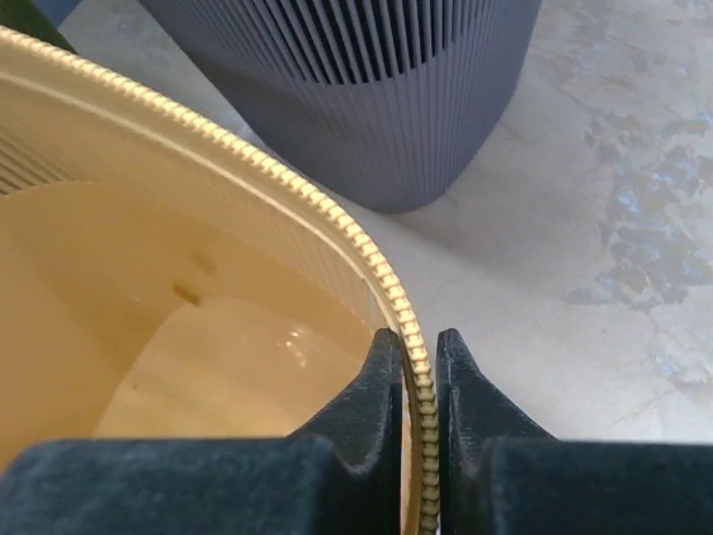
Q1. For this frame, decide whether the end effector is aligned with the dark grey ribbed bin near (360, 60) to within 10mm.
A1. no

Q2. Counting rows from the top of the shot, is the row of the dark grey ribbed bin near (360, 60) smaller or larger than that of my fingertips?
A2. smaller

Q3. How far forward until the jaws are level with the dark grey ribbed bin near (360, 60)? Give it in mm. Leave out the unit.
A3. 150

